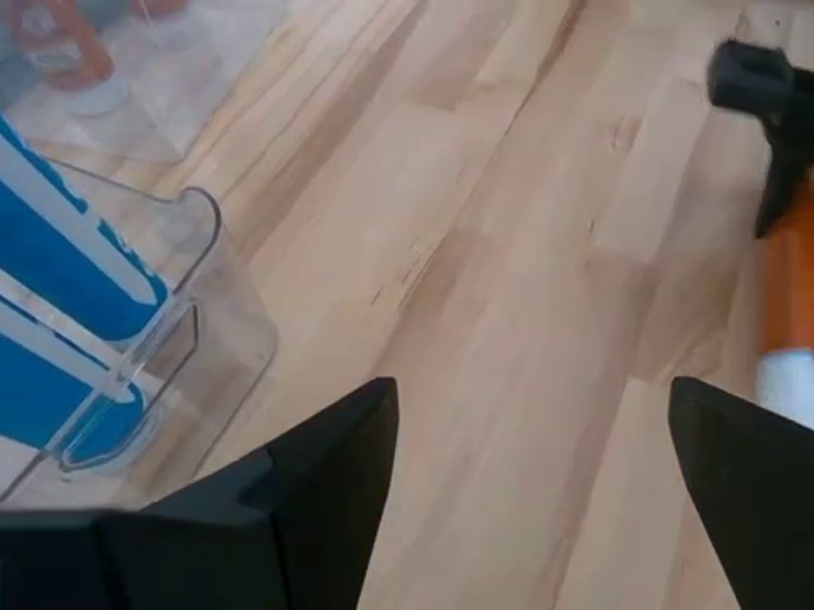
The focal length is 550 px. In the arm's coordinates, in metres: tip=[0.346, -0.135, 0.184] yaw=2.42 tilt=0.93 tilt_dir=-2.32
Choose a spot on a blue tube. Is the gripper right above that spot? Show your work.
Blue tube: pixel (14, 212)
Going straight down, the gripper lands at: (496, 562)
Error right in the image ≈ -0.205 m
Error up in the image ≈ 0.114 m
Image right, in the arm's axes = (cos(yaw), sin(yaw)) = (cos(2.42), sin(2.42)) = (-0.751, 0.661)
Image up, in the arm's axes = (-sin(yaw), cos(yaw)) = (-0.661, -0.751)
Move = error right × image right + error up × image up = -0.205 × (-0.751, 0.661) + 0.114 × (-0.661, -0.751) = (0.079, -0.221) m
Target = tip + move = (0.346, -0.135) + (0.079, -0.221) = (0.425, -0.356) m
Length of the move = √(0.079² + (-0.221)²) = 0.235 m
Lined up (within 0.02 m)? 0.235 ≥ 0.02, so no
